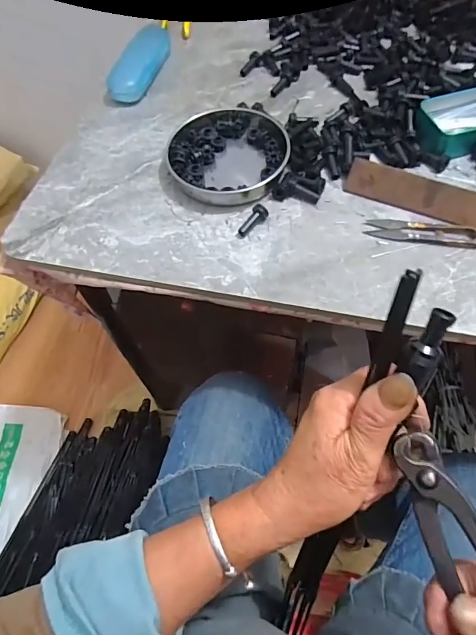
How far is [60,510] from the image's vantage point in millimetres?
890

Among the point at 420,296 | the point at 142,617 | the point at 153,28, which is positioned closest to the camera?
the point at 142,617

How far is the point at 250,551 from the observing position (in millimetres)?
242

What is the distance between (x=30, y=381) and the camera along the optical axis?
1.26 m

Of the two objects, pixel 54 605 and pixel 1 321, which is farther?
pixel 1 321

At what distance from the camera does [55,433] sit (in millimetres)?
1096

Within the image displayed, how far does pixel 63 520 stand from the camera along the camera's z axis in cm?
86.3

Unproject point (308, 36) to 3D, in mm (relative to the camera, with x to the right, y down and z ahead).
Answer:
(106, -417, 610)

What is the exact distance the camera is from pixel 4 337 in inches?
47.14

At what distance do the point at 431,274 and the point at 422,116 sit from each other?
208 millimetres

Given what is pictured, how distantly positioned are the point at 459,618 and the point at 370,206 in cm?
37.0

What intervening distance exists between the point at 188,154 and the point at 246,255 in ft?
0.51

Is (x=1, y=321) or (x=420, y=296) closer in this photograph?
(x=420, y=296)

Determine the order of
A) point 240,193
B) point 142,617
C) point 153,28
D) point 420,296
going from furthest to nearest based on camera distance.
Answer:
1. point 153,28
2. point 240,193
3. point 420,296
4. point 142,617

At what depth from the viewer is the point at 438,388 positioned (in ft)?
3.66

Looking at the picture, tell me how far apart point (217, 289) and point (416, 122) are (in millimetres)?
324

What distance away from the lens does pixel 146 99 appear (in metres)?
0.57

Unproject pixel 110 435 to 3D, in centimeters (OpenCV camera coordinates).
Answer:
(-29.1, 26.8, 93.2)

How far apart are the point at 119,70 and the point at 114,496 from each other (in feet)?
2.51

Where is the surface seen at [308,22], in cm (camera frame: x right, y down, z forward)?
(11.0, -45.9, 63.8)

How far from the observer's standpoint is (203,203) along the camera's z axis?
46.9cm

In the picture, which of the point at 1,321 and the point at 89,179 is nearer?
the point at 89,179

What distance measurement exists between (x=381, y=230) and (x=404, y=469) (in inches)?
10.66
